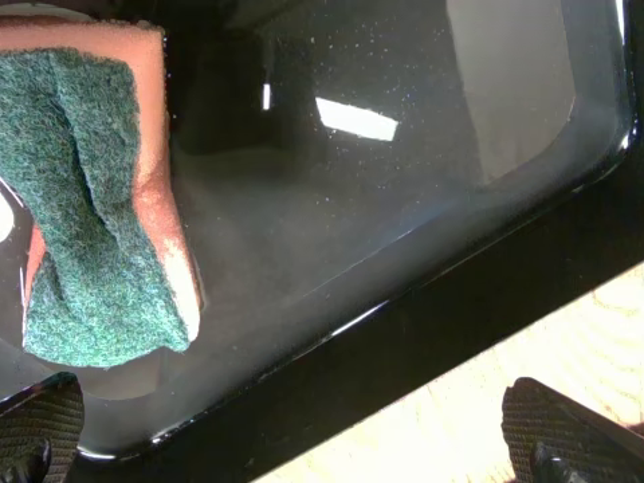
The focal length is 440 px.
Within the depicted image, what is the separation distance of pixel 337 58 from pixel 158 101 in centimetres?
5.5

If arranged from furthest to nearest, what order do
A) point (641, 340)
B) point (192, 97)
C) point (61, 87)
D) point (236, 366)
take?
point (641, 340)
point (236, 366)
point (192, 97)
point (61, 87)

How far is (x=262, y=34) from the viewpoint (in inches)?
4.69

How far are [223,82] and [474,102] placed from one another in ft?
0.270

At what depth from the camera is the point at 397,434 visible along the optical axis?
24.9 centimetres

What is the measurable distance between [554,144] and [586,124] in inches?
0.50

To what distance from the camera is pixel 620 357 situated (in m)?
0.268

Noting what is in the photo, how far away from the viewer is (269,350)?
0.598 ft

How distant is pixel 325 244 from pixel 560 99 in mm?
96

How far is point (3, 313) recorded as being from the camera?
0.466 feet

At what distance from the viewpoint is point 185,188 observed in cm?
13.7

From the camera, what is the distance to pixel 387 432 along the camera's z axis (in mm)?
246

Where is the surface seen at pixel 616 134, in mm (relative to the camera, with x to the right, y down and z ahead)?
(109, -40, 167)

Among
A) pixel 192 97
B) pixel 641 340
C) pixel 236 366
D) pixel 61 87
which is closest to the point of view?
pixel 61 87

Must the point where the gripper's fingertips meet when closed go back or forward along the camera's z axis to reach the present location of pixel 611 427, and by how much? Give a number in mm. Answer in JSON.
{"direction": "back", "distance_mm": 23}

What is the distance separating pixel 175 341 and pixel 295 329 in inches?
2.38

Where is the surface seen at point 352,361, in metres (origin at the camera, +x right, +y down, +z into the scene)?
(0.012, 0.047, 0.173)

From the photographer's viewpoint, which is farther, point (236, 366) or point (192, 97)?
point (236, 366)

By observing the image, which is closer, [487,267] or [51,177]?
[51,177]

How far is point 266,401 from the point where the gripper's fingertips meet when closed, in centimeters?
9.1

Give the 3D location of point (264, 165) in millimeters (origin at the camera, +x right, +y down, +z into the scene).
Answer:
(-19, -24, 140)

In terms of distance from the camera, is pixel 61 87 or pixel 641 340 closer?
pixel 61 87

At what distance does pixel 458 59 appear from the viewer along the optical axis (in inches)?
5.44

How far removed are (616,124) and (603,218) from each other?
0.035 m

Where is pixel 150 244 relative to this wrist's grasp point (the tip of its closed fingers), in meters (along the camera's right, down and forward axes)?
(-0.038, -0.033, 0.017)

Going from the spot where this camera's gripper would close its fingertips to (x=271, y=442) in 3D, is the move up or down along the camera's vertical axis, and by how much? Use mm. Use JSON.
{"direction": "down", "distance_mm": 44}

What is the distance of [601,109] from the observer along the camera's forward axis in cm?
16.2
